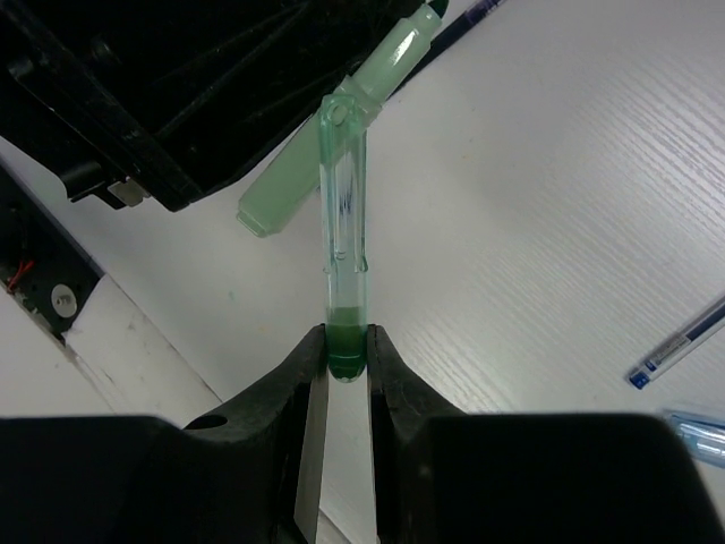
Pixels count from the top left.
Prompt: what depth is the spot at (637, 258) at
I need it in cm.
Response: about 23.7 cm

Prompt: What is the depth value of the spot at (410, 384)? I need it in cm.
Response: about 9.3 cm

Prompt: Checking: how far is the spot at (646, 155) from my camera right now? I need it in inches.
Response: about 9.0 in

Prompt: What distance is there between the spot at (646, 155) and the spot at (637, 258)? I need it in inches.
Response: about 2.1 in

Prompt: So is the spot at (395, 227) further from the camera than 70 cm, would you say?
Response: no

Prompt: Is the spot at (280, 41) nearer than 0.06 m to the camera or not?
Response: no

